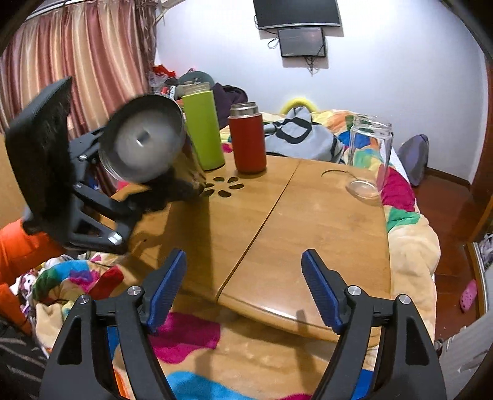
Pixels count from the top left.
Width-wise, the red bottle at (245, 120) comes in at 2.2 inches.
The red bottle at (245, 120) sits 11.2 inches from the camera.
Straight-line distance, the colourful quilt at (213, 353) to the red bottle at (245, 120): 12.4 inches.
